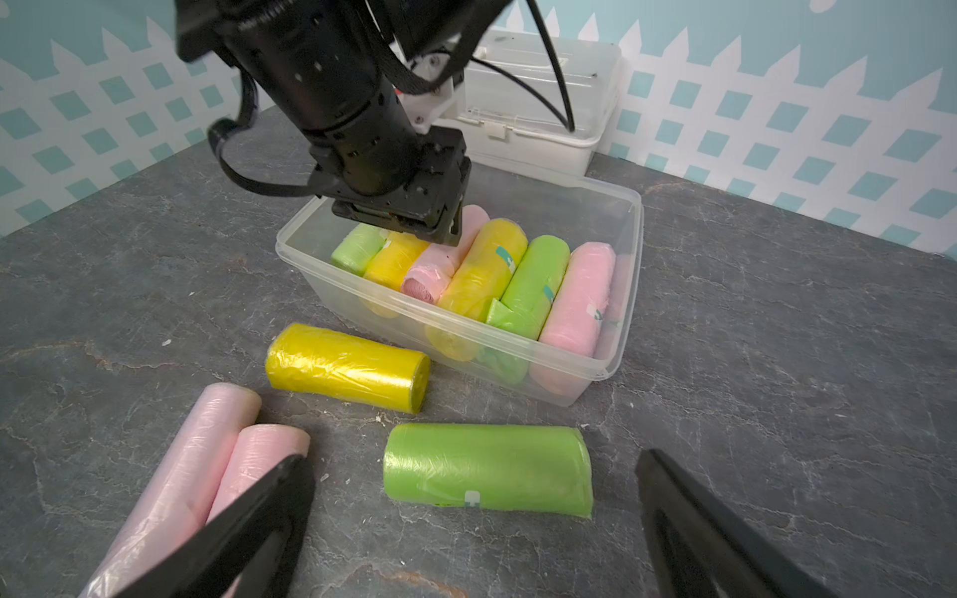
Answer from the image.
Which side of the yellow roll at [340, 366] is the inner side, facing the green roll at [503, 468], in the image, left or right?
Right
Approaching the green roll at [503, 468] to sweep it apart from the yellow roll at [340, 366]: come at it from the right or left, in camera terms?
Left
